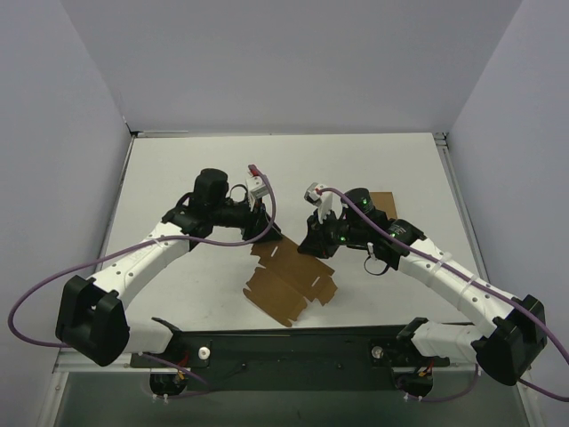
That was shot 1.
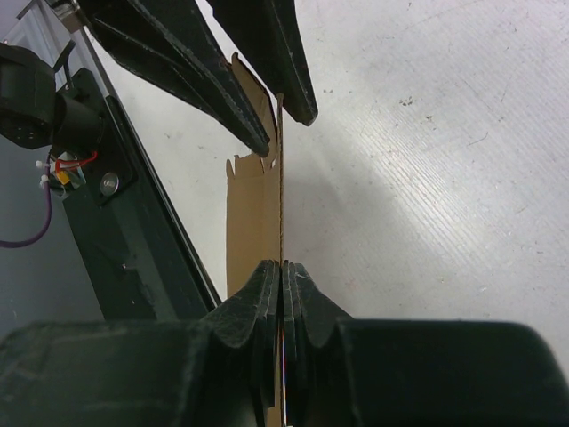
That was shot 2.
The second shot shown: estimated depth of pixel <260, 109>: 0.15 m.
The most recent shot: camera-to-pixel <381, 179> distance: 0.33 m.
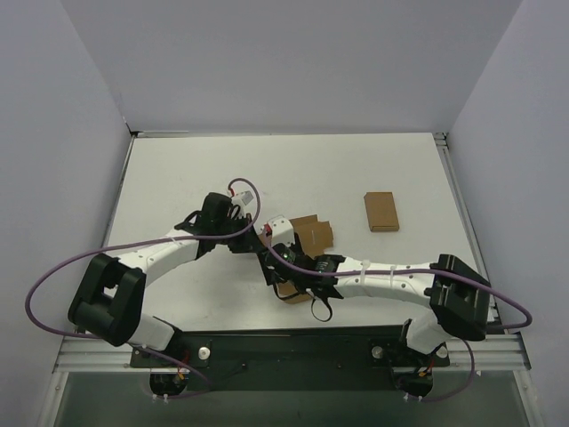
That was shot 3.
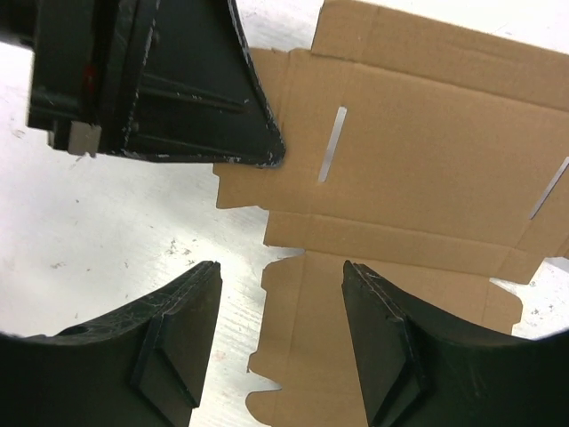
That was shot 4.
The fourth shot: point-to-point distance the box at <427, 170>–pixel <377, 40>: 0.07 m.
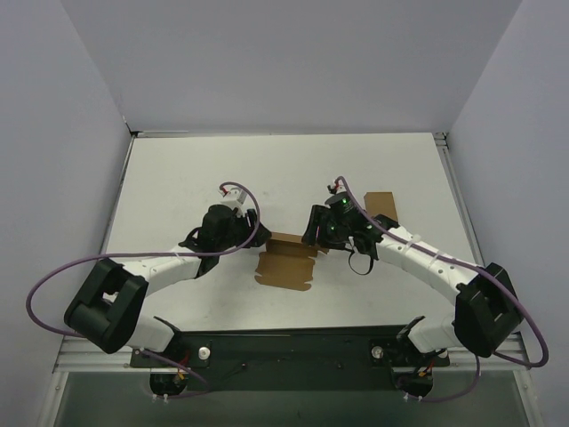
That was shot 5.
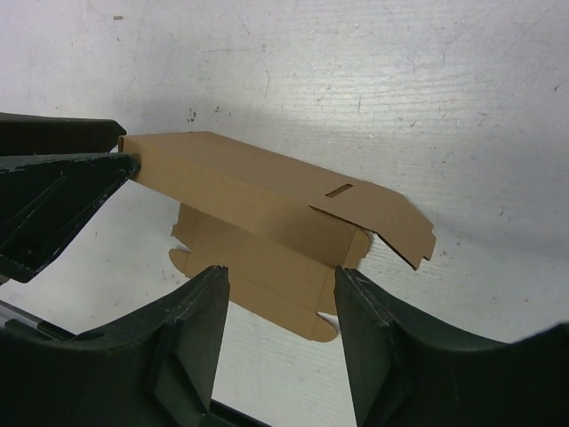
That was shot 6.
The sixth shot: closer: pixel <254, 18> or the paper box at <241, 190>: The paper box at <241, 190>.
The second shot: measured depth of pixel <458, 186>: 0.30 m.
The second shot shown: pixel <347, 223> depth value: 0.33 m.
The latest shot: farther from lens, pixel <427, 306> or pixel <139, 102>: Pixel <139, 102>.
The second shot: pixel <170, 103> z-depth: 0.43 m.
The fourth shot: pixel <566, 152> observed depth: 0.18 m.
